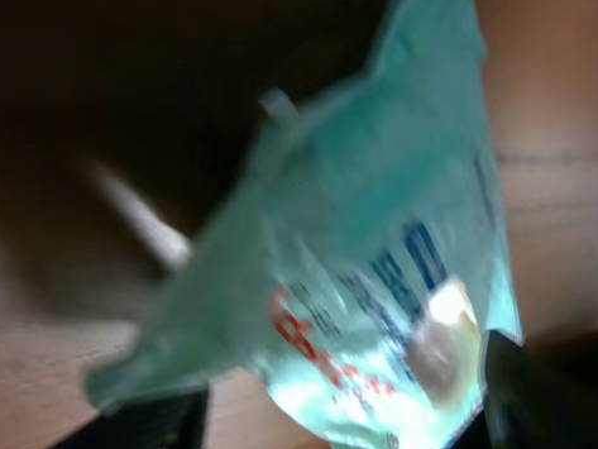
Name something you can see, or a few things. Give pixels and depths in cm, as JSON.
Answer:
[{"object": "teal pouch", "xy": [364, 238], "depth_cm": 6.2}]

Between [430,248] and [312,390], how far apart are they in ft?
0.12

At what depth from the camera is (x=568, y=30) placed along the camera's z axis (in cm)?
9.0

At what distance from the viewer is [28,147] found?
68 mm

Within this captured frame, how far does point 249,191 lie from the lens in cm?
5.9

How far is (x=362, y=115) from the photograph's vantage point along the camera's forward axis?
0.199 ft

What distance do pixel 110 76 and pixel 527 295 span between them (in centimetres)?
16.3

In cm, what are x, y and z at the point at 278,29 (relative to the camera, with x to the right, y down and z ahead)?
(-0.3, -3.3, 7.0)

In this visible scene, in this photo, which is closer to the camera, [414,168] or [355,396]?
[414,168]

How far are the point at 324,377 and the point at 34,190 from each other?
0.199 feet

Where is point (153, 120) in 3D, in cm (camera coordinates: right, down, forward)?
(-2.4, -1.8, 7.2)

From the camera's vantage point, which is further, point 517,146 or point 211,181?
point 517,146

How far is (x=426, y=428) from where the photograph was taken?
0.10m

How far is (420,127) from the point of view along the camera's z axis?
6.2cm

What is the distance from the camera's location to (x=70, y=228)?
7.8cm

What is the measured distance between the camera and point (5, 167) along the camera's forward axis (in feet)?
0.23

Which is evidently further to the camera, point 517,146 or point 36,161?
point 517,146
